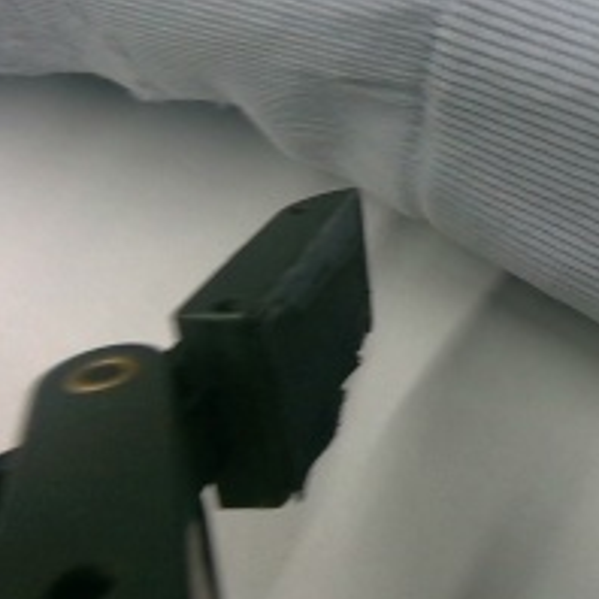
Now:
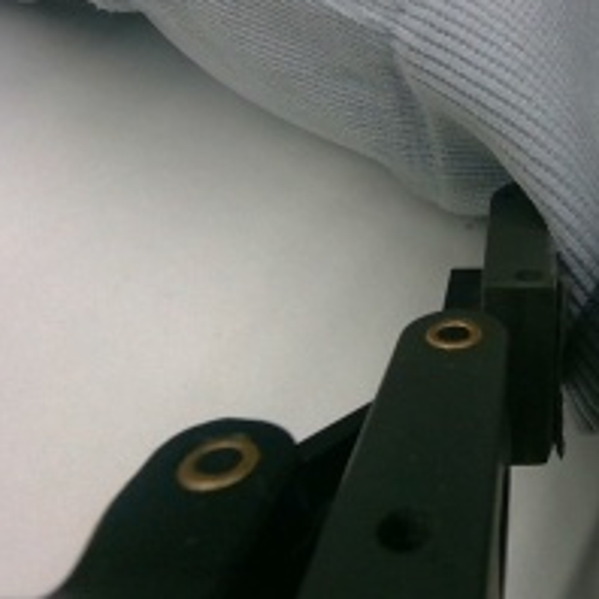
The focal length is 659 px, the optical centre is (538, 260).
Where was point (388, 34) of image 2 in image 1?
moved
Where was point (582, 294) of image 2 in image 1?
moved
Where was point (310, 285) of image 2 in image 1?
out of view
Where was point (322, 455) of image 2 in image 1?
on the gripper
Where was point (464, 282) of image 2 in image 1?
on the gripper
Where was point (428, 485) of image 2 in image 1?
on the gripper
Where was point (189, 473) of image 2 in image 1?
on the gripper
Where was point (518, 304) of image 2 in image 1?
on the gripper
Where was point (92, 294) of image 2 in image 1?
out of view
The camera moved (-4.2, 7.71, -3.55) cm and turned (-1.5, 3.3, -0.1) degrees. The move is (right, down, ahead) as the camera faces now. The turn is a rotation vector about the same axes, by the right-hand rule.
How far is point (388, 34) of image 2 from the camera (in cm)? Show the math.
Same point in image 1: it moved, so can't triangulate
Depth ≈ 8.9 cm
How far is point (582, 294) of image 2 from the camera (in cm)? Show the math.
Same point in image 1: it moved, so can't triangulate
Depth ≈ 9.4 cm
